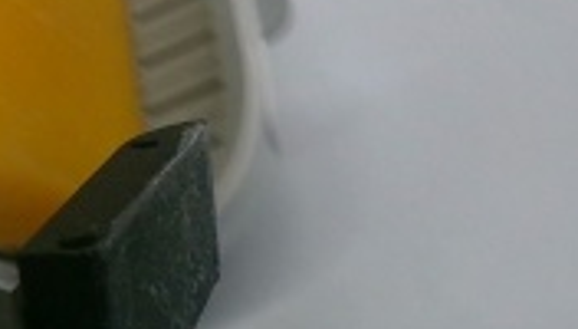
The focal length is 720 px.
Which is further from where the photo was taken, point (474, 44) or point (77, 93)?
point (474, 44)

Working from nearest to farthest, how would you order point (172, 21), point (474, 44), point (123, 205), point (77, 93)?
1. point (123, 205)
2. point (77, 93)
3. point (172, 21)
4. point (474, 44)

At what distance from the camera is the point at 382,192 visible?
0.23 metres

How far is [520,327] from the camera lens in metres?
0.21

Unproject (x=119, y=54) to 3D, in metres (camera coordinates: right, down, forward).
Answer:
(-0.045, -0.030, 0.203)

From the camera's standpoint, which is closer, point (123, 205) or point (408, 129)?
point (123, 205)

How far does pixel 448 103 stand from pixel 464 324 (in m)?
0.08

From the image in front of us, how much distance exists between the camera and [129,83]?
20.2 centimetres

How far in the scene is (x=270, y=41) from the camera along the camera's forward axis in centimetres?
26.1

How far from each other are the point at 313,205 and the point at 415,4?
0.308 feet

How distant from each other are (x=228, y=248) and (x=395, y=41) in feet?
0.33

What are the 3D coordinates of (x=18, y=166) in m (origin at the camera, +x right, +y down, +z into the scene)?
(-0.053, 0.000, 0.151)

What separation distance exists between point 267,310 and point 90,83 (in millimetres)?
81

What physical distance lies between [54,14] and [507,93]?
0.502 ft

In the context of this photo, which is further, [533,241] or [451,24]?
[451,24]

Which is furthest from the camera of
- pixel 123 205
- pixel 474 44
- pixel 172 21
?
pixel 474 44

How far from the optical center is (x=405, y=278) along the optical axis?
21.9cm

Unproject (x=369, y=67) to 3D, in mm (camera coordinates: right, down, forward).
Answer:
(30, -35, 257)

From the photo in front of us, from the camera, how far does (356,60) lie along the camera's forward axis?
0.26 metres

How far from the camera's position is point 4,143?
0.15 meters

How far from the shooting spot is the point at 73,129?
171mm

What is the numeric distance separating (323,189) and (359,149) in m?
0.02

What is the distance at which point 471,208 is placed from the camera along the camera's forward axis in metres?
0.23
